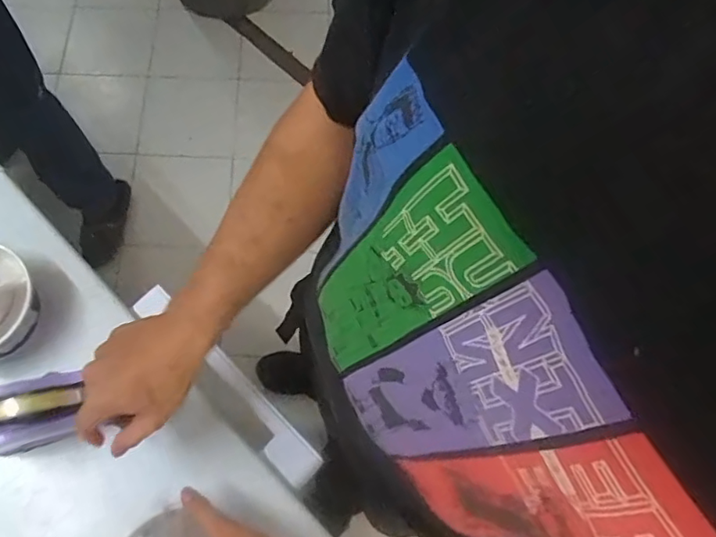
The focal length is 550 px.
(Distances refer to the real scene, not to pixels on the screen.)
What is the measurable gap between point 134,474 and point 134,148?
1.232 metres

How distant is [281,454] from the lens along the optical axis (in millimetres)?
619

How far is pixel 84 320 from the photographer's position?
627mm

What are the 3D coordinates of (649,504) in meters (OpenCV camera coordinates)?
(0.094, 0.077, 0.215)

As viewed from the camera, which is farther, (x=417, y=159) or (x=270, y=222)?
(x=270, y=222)

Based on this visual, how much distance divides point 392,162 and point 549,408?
120mm

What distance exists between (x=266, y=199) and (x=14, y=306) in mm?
325

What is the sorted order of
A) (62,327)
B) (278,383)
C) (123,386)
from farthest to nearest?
(278,383), (62,327), (123,386)

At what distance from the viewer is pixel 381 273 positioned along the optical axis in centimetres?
31.7

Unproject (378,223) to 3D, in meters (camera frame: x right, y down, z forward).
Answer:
(0.009, -0.025, 0.297)

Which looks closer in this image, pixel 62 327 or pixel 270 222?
pixel 270 222

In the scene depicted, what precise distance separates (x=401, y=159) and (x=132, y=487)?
19.74 inches

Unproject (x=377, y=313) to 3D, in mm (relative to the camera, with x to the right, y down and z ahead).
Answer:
(9, 26, 342)

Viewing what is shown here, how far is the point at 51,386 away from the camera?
0.515m

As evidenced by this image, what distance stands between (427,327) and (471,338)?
0.032m

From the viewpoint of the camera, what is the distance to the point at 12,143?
1.220 m

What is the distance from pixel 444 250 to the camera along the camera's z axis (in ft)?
0.847

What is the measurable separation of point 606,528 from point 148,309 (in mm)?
562

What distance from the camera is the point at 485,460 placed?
28.7cm

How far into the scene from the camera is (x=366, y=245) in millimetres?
313

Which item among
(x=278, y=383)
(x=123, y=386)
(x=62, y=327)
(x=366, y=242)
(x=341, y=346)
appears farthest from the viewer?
(x=278, y=383)

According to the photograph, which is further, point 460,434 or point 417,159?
point 460,434

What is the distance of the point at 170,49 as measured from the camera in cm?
166.8
